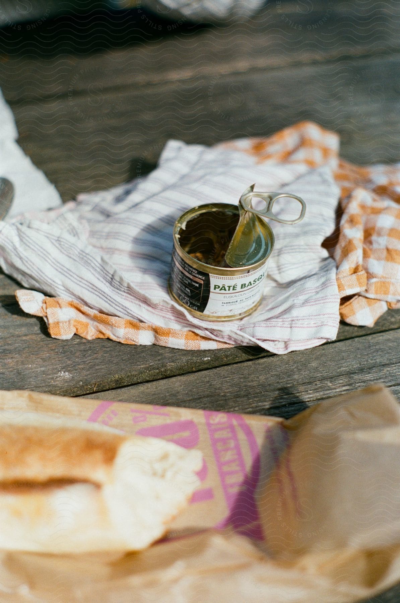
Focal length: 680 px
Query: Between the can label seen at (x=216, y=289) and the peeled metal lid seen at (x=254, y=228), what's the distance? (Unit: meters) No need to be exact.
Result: About 0.05 m.
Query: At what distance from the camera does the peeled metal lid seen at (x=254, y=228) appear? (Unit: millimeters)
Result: About 474 mm.
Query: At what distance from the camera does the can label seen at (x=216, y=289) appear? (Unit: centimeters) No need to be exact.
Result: Maybe 46 cm.
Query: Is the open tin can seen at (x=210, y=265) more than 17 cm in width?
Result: no
